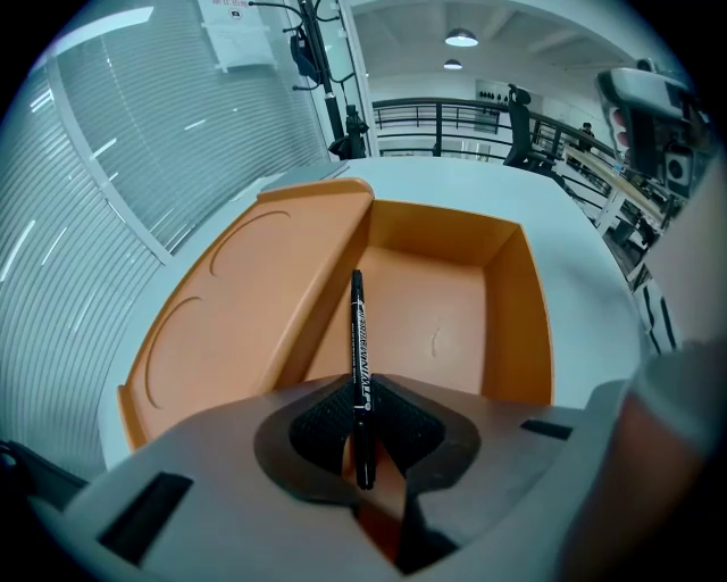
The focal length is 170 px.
lens-to-point [250, 281] distance: 10.0cm
the black pen at pixel [357, 352] range from camera: 11.4cm
real distance point [411, 314] to the black pen at pixel [357, 352]: 5.4cm
